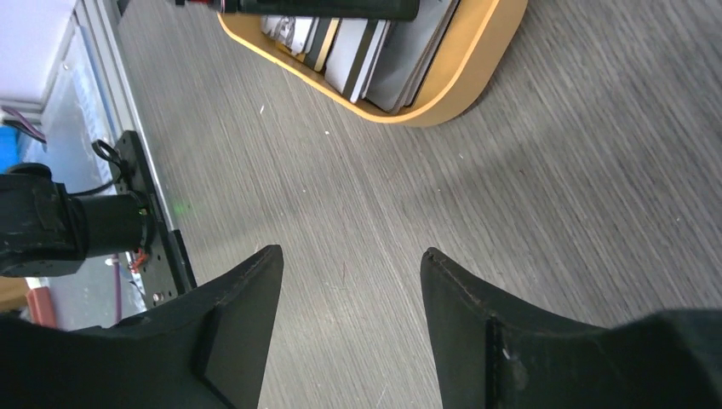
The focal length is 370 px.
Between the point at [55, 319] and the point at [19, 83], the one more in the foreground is the point at [19, 83].
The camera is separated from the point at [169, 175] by 0.381m.
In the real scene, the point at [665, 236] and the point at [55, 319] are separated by 0.844m, point to point.
